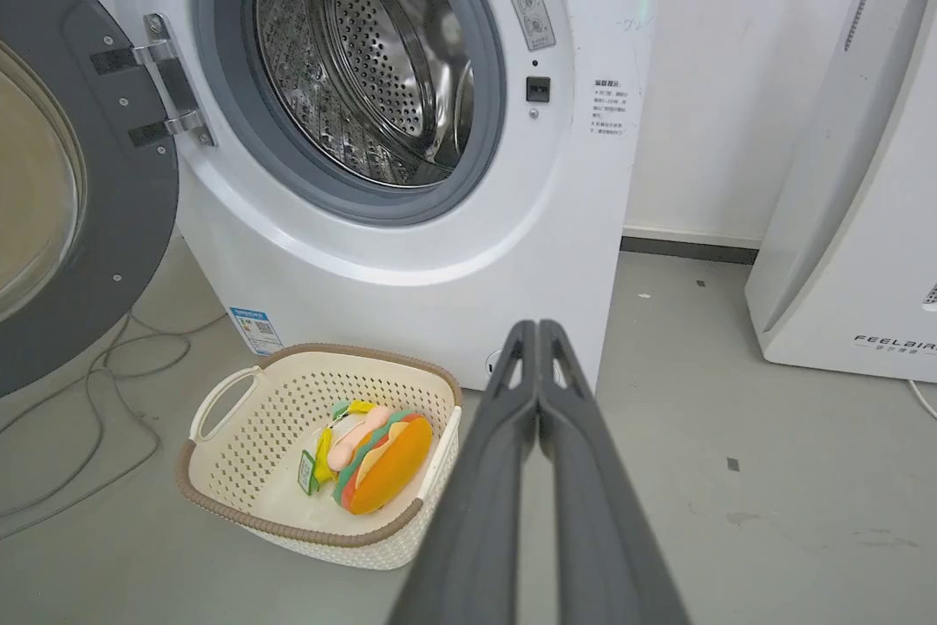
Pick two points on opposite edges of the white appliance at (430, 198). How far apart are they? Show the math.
Actual size ≈ 55.6 cm
Edge pixels: (71, 198), (625, 198)
Size in the image = 625 - 71 = 554 px
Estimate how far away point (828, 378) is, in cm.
74.7
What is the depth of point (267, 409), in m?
0.583
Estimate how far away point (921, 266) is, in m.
0.570
